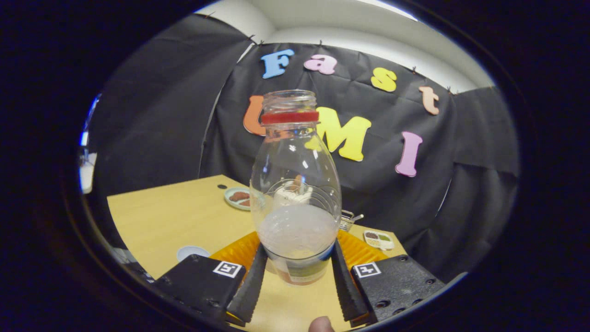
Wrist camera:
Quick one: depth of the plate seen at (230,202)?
612 millimeters
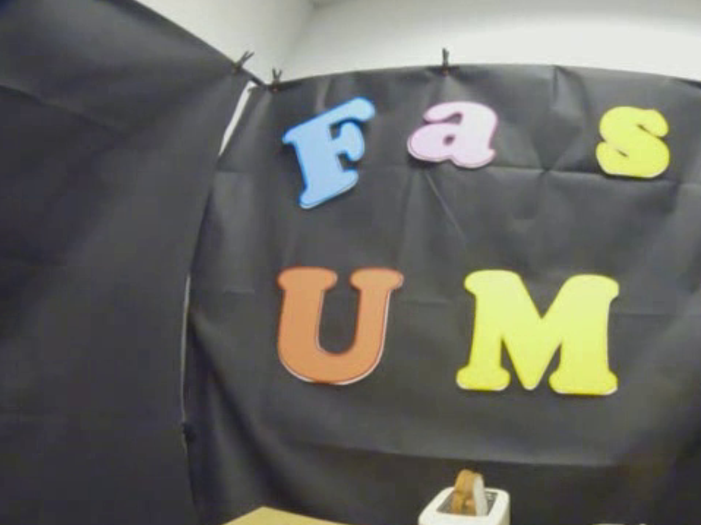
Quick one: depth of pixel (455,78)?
1376 millimeters
